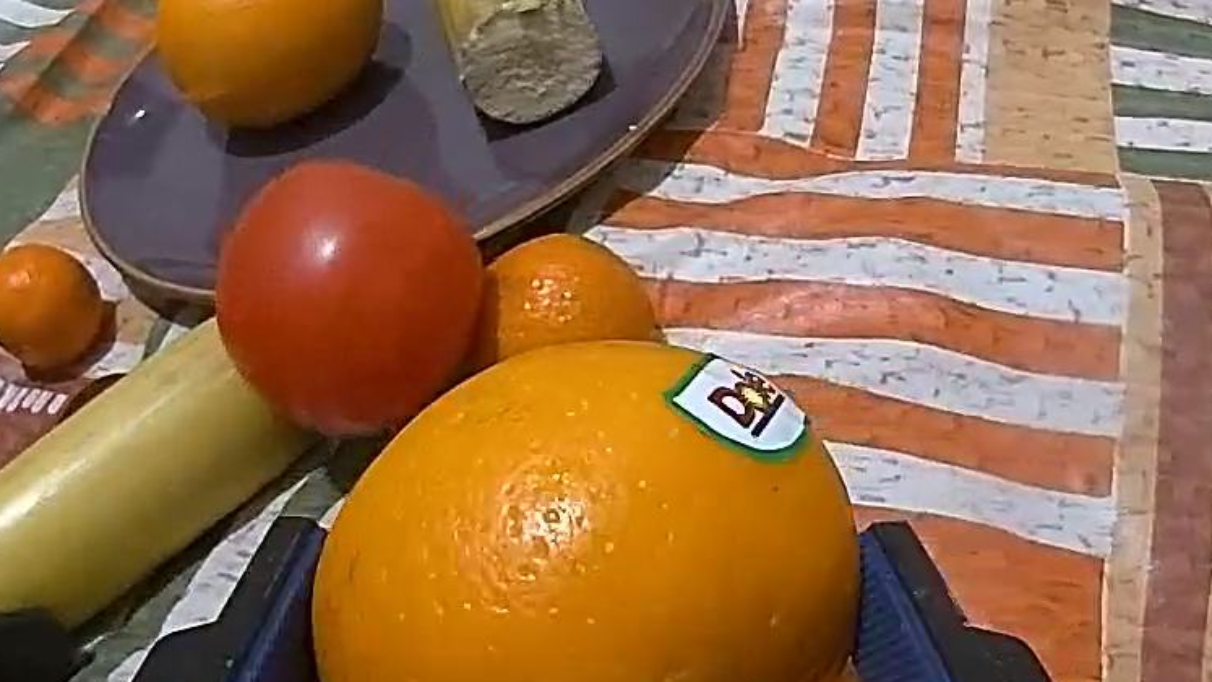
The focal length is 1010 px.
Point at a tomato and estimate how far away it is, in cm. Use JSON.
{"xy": [348, 271], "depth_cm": 15.9}
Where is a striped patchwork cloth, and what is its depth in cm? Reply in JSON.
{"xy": [1149, 169], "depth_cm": 20.8}
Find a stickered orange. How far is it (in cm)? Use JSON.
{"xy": [591, 580], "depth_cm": 9.1}
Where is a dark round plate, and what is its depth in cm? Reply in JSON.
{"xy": [167, 177], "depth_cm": 27.3}
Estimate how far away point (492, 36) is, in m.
0.237
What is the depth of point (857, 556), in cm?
10.7
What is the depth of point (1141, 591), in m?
0.151
